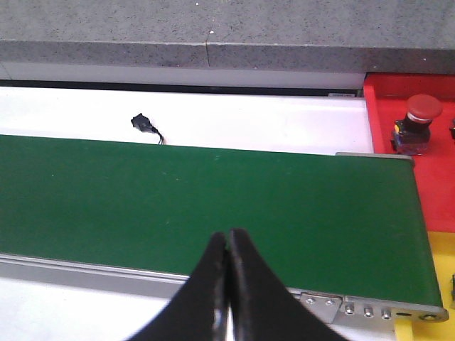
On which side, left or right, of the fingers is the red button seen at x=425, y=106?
I'm going with right.
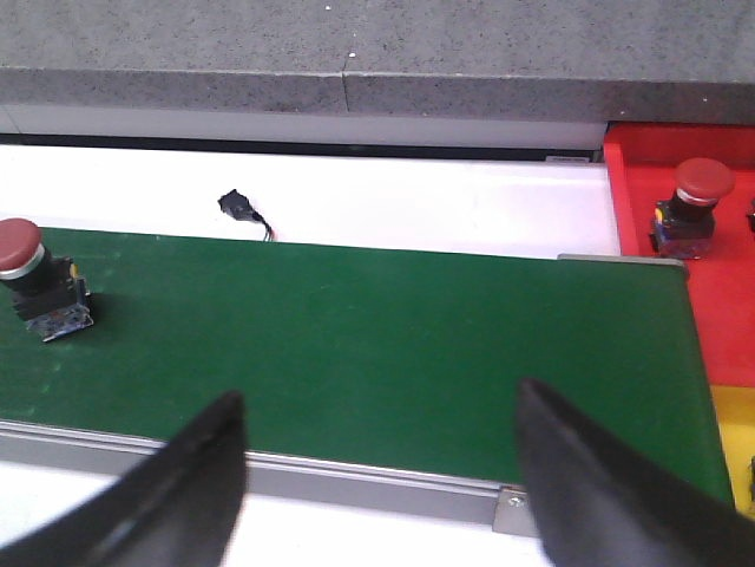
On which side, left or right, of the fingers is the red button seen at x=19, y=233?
I'm going with left.
